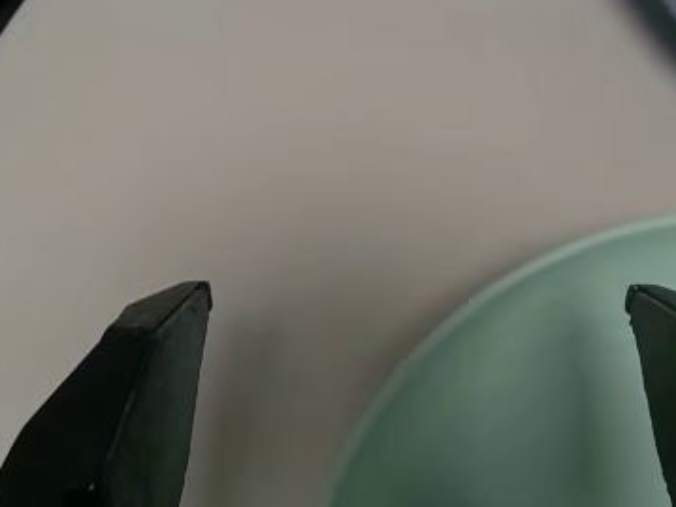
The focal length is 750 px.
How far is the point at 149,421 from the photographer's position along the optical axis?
0.298 feet

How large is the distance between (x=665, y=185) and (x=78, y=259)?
0.146m

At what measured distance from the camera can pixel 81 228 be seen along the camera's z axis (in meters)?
0.183

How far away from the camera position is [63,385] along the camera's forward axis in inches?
3.47

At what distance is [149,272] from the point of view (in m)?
0.178

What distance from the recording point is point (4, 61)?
0.204 m

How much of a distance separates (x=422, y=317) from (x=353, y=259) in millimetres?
22

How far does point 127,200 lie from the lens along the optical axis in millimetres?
186

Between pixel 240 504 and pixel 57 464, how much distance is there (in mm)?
88

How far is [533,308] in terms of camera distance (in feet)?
0.554

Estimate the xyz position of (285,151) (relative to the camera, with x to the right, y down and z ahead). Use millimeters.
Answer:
(-13, -26, 190)

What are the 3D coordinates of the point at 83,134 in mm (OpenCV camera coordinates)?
(-66, -31, 194)

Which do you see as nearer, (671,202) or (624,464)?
(624,464)

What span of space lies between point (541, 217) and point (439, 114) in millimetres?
38

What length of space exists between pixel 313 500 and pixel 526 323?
0.061 m

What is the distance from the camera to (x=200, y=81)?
19.9 cm

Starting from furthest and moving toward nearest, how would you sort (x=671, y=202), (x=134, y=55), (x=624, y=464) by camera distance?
(x=134, y=55), (x=671, y=202), (x=624, y=464)

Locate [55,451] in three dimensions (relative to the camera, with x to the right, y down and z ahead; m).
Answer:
(-0.029, 0.021, 0.078)

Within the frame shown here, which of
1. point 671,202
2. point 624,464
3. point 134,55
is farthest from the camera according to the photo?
point 134,55

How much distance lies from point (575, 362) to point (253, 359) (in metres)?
0.073

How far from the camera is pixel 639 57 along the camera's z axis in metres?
0.197

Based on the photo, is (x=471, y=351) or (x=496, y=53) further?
(x=496, y=53)
